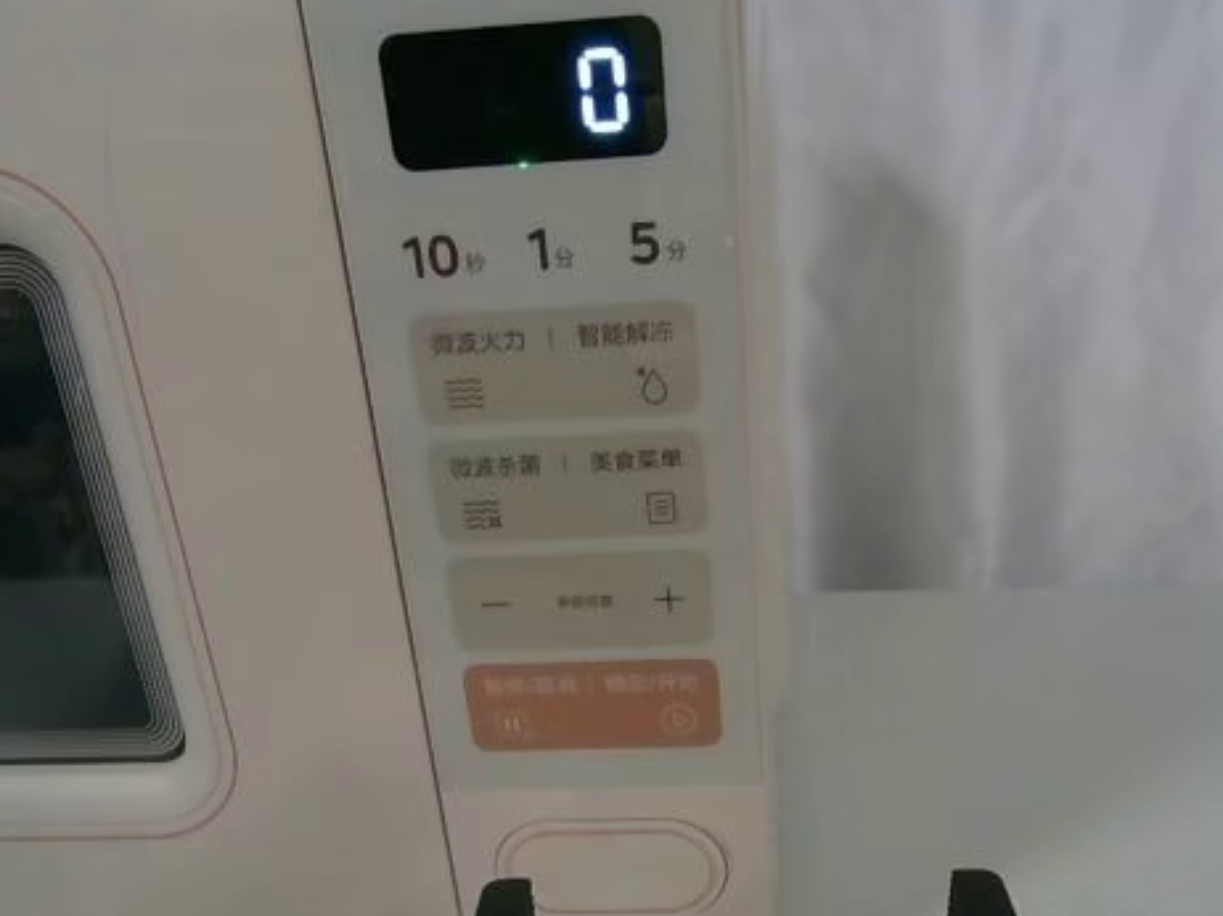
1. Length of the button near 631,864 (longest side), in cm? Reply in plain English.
Probably 5.7 cm.
